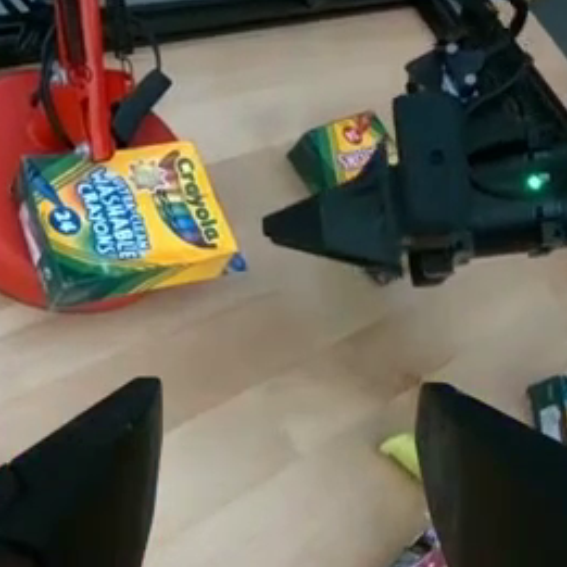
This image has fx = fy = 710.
Does a 16 centimeters opening suffice to grasp the yellow-green crayon box at 124,227 across its width? Format: JSON
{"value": true}
